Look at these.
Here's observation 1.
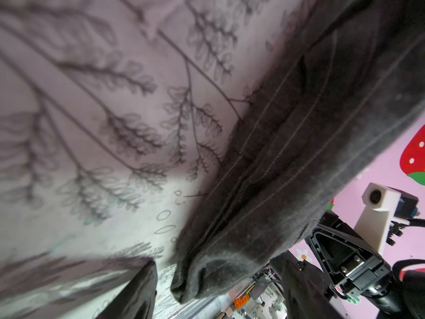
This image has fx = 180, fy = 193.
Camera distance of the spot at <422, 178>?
That's 0.490 meters.
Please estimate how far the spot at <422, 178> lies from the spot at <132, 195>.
Around 0.773 meters, point to point.
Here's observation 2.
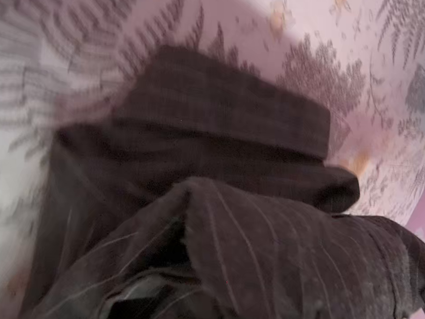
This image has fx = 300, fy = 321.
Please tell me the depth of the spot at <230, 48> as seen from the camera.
Close to 0.164 meters.
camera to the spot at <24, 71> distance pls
I'd estimate 0.124 meters.
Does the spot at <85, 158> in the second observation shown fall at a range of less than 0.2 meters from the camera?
Yes
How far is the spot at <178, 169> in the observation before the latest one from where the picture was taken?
0.066 meters or so.
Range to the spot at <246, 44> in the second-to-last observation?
That's 0.052 meters.
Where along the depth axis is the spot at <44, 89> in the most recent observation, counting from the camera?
That's 0.129 meters.
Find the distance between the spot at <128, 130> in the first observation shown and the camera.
The camera is 0.046 meters from the spot at <128, 130> in the first observation shown.
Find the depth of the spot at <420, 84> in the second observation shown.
Close to 0.328 meters.
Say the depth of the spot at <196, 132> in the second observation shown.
0.159 meters.
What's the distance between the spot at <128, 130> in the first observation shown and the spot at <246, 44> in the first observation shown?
Best guess: 0.040 meters.
